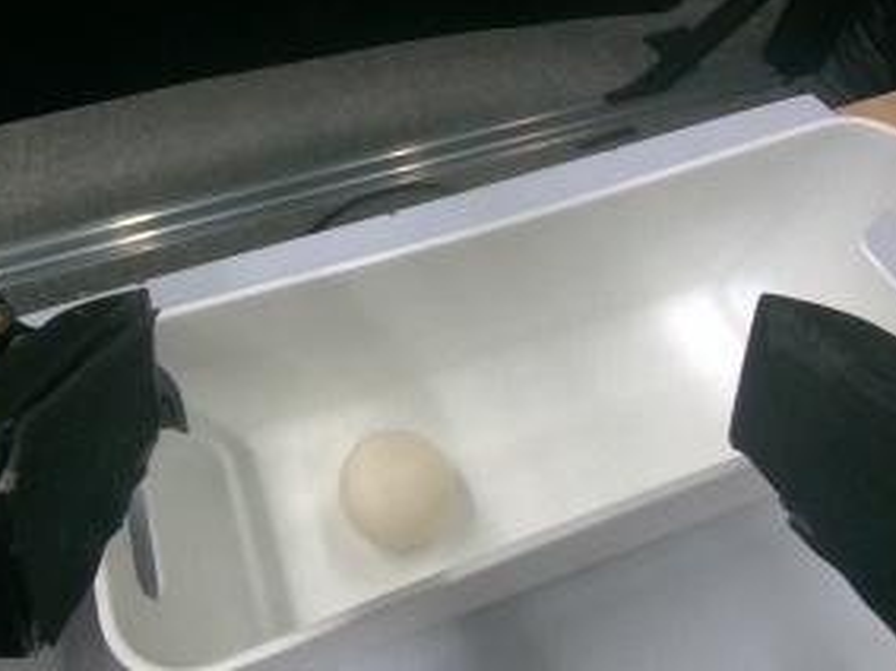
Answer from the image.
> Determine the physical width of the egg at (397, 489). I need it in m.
0.044 meters
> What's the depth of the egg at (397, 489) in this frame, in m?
0.266 meters
